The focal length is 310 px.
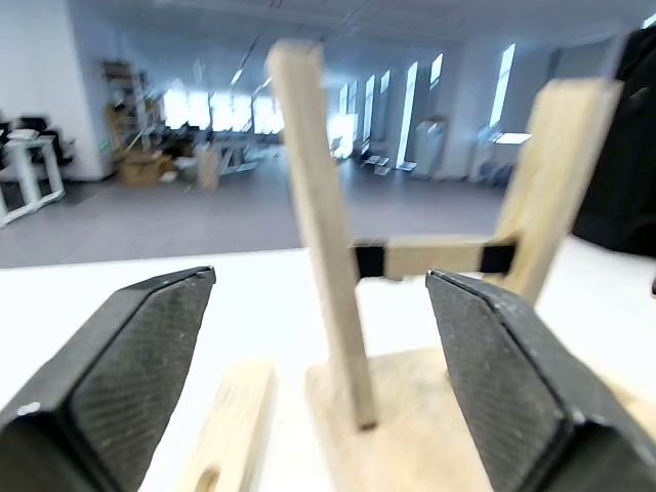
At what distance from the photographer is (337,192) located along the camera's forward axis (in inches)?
6.12

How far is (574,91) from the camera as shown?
16.7 centimetres

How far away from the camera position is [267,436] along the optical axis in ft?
0.713

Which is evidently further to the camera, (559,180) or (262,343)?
(262,343)

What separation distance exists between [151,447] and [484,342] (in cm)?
7.4

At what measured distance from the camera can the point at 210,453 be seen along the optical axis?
0.606ft

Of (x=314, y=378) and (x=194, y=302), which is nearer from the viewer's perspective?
(x=194, y=302)

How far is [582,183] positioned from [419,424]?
17.7cm

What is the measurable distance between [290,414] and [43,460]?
210mm

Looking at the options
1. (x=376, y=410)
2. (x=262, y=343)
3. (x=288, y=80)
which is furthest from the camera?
(x=262, y=343)

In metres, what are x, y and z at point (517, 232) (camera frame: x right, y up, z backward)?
(0.122, 0.020, -0.202)

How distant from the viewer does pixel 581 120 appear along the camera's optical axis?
0.165 m

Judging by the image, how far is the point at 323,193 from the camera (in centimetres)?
15.3

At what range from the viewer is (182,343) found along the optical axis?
8.0 centimetres

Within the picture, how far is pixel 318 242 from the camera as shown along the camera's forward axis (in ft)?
0.519

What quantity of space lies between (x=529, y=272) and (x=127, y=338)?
0.706 ft

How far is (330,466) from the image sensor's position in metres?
0.195

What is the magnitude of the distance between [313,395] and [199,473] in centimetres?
8.9

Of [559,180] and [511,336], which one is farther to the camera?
[559,180]

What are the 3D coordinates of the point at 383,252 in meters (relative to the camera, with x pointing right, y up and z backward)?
(0.031, 0.006, -0.176)

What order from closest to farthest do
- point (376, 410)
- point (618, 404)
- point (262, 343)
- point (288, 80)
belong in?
point (618, 404) < point (288, 80) < point (376, 410) < point (262, 343)

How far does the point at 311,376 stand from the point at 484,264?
0.522ft

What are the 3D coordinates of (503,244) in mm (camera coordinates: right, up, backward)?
(113, 12, -201)
